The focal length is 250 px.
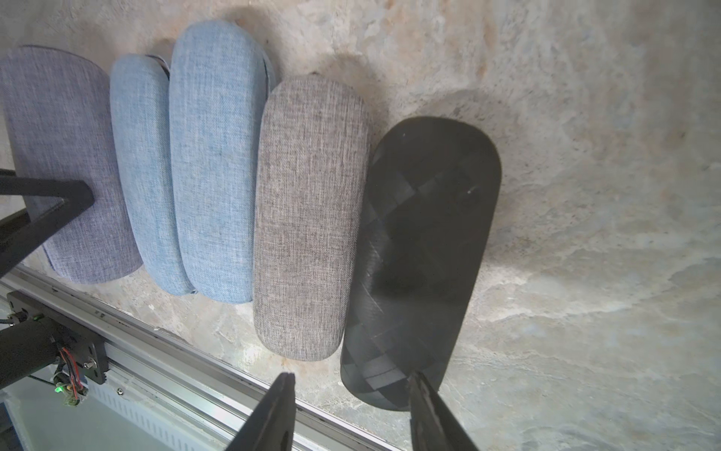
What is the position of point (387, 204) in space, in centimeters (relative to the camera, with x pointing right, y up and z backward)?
(1.7, 1.3, -11.7)

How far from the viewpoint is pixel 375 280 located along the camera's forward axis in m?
0.127

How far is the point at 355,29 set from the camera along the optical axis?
0.136 metres

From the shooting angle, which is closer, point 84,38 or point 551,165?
point 551,165

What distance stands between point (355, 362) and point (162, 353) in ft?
0.850

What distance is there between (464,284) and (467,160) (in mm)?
53

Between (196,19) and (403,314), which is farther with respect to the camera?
(196,19)

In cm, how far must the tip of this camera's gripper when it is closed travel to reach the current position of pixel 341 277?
5.4

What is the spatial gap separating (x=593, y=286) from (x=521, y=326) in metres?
0.039

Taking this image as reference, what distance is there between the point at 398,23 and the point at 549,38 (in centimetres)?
6.8

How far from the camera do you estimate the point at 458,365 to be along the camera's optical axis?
163 mm

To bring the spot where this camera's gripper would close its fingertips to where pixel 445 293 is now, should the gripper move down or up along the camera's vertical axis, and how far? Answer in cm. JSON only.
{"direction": "up", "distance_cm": 2.5}

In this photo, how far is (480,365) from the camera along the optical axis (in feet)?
0.518

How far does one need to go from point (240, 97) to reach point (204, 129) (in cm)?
3.0

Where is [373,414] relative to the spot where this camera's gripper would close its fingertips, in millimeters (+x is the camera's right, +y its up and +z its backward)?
(17, -80, -103)

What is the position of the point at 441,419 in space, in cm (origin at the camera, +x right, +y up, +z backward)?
(2.5, -4.7, -6.9)

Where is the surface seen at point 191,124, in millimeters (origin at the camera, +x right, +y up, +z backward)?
(-95, 62, -151)

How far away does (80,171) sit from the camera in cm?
18.1

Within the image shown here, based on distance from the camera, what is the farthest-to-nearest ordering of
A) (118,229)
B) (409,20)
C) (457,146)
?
(118,229) > (409,20) > (457,146)

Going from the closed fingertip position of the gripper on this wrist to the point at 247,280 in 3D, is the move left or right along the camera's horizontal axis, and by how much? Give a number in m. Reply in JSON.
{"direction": "left", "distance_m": 0.070}

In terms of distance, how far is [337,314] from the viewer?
0.147 metres

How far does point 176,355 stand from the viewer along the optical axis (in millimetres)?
275

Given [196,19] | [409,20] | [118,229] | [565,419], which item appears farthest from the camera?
[118,229]

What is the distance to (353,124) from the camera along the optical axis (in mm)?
123

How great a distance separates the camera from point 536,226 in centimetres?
12.9

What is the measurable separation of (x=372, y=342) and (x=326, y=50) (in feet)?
0.508

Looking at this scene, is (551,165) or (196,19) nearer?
(551,165)
